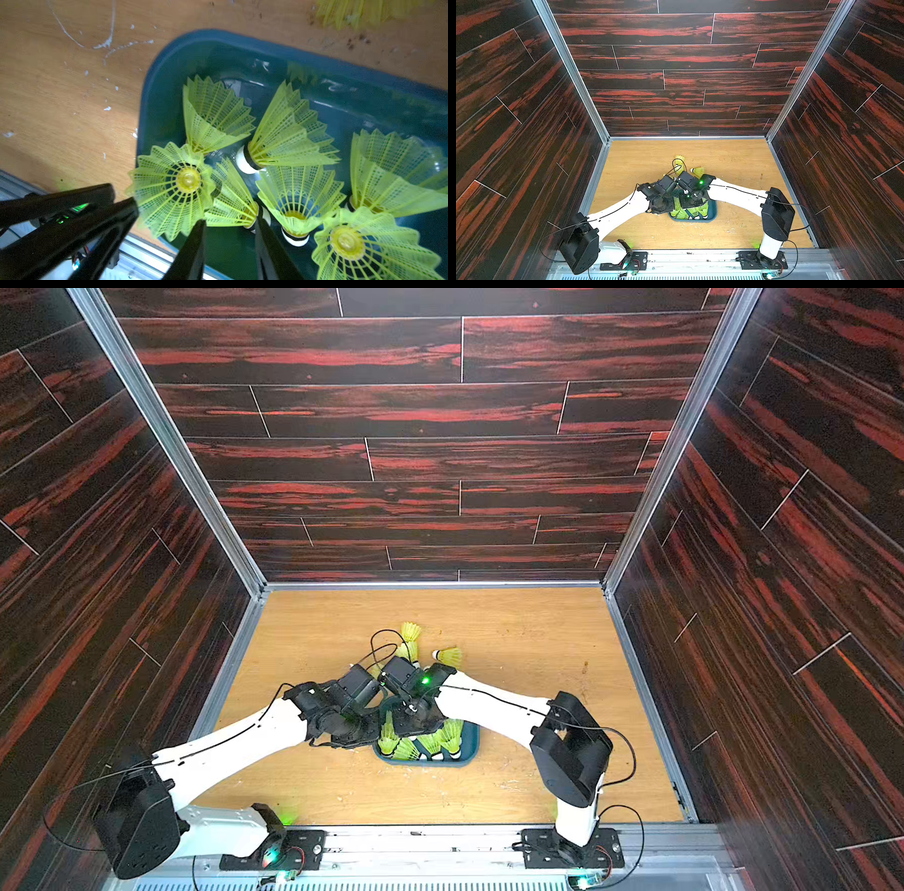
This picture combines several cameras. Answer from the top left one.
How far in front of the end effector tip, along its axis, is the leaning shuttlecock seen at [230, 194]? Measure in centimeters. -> Still 4.5 cm.
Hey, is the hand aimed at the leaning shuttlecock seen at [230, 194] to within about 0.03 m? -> Yep
